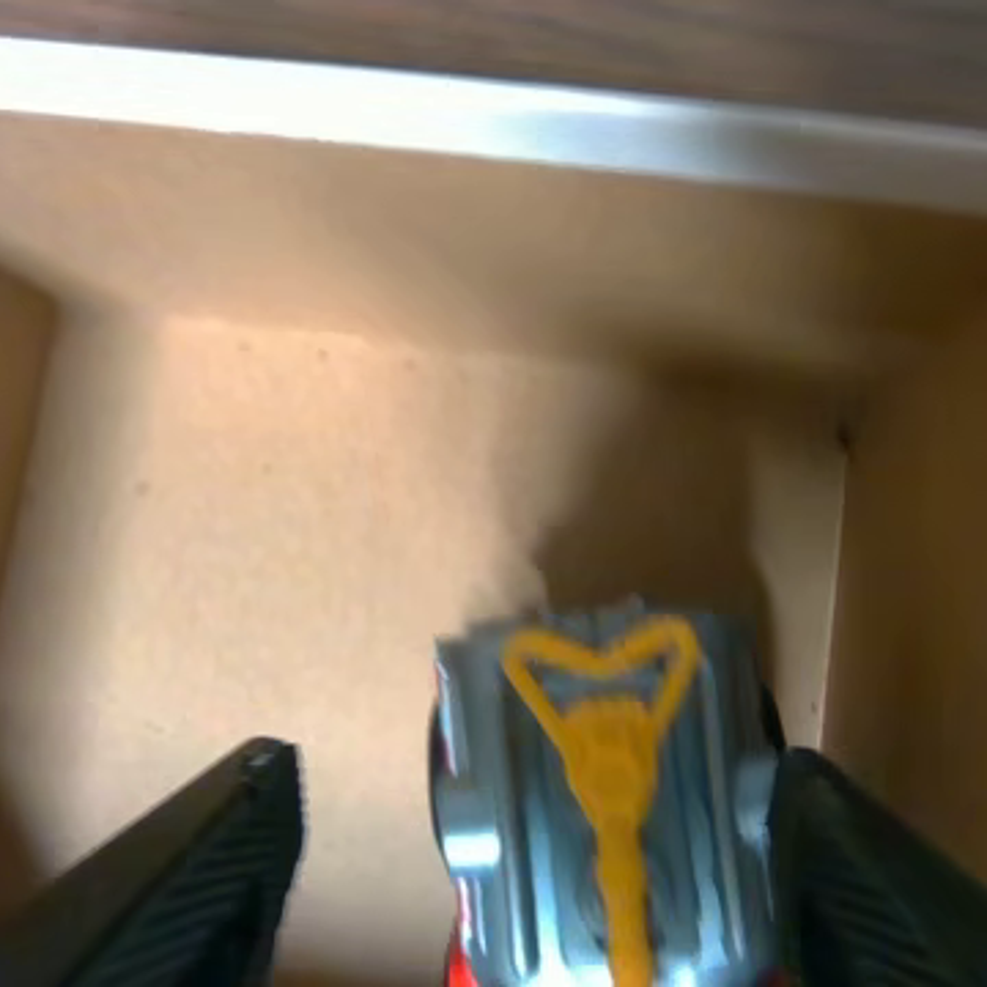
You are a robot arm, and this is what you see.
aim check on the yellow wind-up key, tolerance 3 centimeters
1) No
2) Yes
2)
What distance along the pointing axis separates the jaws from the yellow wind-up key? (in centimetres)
2.3 centimeters
